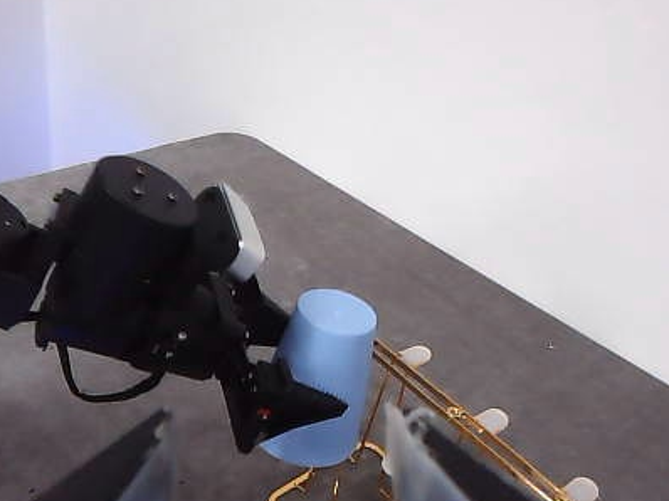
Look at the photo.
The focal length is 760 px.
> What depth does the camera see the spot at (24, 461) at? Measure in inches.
24.7
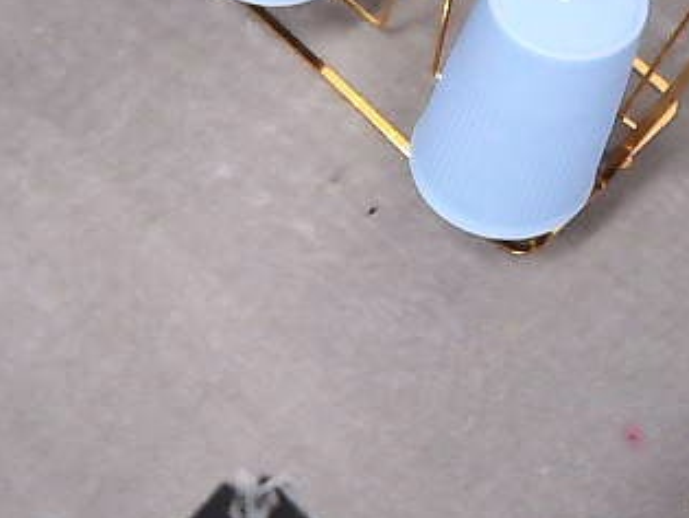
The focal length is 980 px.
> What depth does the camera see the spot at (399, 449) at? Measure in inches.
17.5
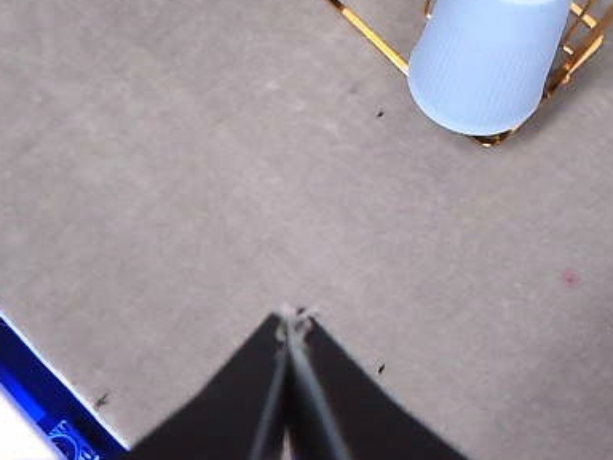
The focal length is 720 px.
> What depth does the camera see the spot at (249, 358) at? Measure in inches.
4.3
